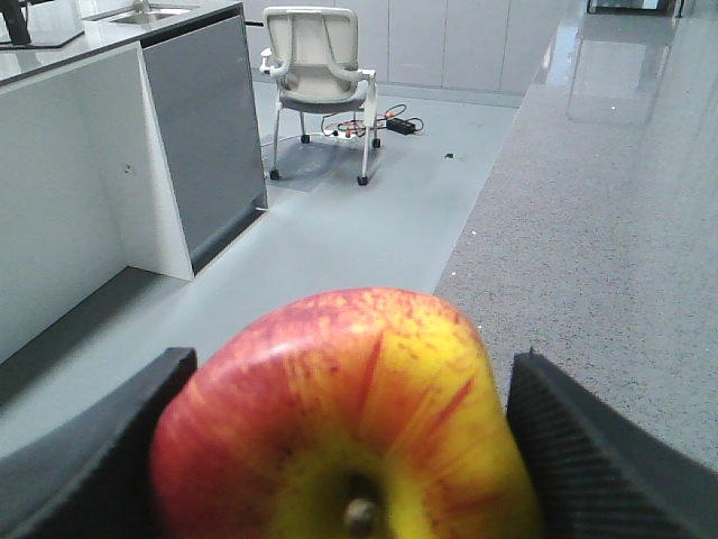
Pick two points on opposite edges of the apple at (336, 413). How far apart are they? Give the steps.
Physical size ≈ 5.9 cm
Opposite edges: (163, 413), (504, 413)
Size in the image = 504 − 163 = 341 px
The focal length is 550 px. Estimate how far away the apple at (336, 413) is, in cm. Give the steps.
Distance from the camera = focal length × physical size ÷ size in the image = 550 × 5.9 ÷ 341 = 9.5 cm
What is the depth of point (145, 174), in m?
2.010
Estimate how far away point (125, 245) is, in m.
2.267
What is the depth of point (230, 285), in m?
2.177
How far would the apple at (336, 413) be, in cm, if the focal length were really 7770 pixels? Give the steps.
Distance from the camera = focal length × physical size ÷ size in the image = 7770 × 5.9 ÷ 341 = 134.4 cm
